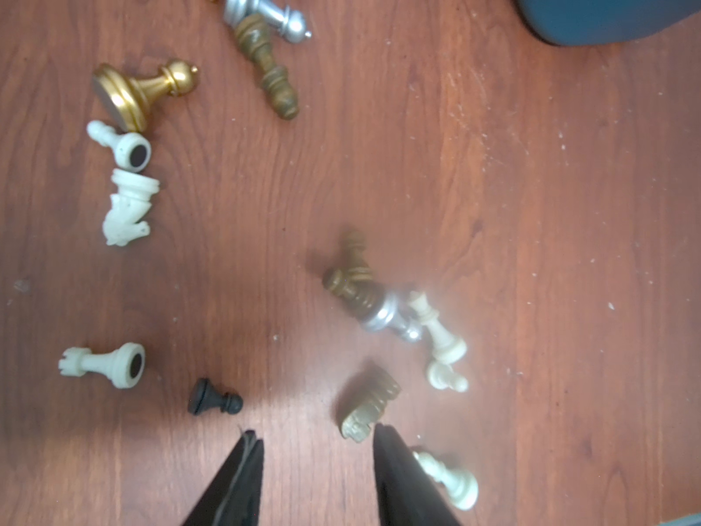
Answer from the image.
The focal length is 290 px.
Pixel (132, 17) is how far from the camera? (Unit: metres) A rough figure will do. 0.13 metres
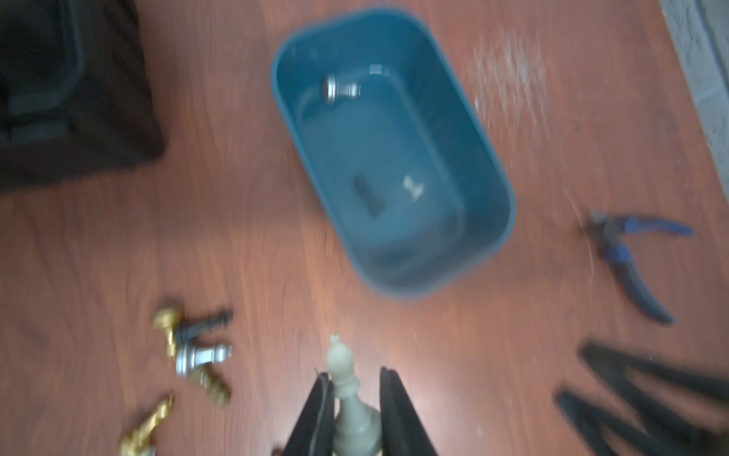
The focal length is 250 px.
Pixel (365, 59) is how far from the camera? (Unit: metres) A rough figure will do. 0.30 metres
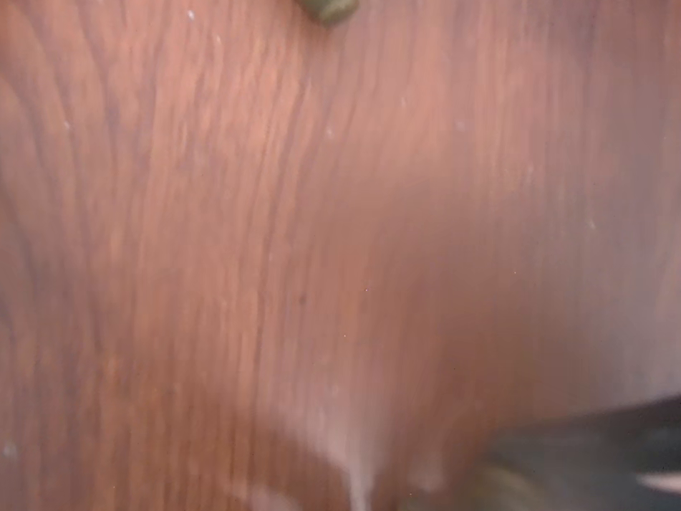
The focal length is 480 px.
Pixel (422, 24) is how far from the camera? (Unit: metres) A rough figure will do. 0.11 metres
